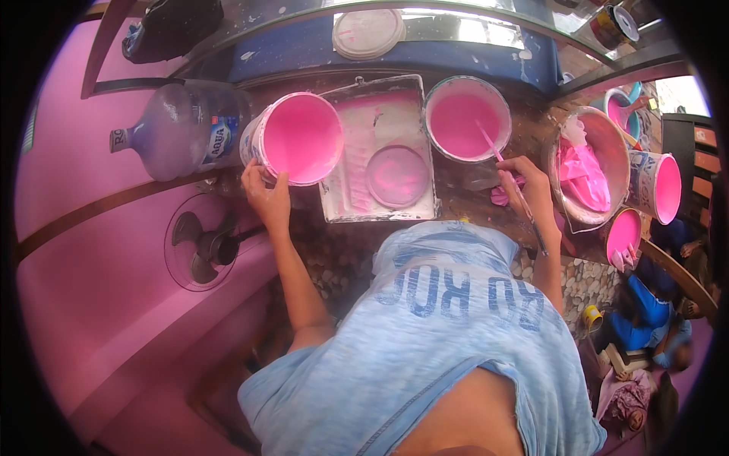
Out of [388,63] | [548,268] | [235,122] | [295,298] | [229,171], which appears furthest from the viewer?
[229,171]

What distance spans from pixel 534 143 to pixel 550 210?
28.7 cm

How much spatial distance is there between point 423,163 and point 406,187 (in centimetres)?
6.9

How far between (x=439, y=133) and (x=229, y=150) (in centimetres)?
53.8

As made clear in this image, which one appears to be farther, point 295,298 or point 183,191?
point 183,191

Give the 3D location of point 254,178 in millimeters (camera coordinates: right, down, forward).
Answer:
(-194, -85, 348)

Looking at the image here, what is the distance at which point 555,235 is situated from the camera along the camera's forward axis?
0.275 m

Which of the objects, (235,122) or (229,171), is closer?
(235,122)

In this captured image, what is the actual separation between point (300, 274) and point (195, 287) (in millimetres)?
909

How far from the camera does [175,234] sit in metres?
0.716

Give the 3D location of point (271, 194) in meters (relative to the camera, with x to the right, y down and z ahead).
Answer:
(-0.160, -0.056, 0.350)

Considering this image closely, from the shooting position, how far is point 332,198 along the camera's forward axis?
612 mm

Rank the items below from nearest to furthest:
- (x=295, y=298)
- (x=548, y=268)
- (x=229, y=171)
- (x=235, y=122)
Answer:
(x=548, y=268), (x=295, y=298), (x=235, y=122), (x=229, y=171)

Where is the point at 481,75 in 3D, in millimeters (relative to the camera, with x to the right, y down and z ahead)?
(241, -336, 384)

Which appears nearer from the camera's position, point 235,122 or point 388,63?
point 388,63

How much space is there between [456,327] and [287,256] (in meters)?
0.279

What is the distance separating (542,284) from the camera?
0.929ft

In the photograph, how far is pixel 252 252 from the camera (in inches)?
47.39

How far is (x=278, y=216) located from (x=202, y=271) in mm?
905

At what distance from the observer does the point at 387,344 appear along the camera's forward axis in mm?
190

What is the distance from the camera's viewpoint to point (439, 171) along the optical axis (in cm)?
55.3

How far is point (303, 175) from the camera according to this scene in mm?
544

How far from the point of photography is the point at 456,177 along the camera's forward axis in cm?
54.3
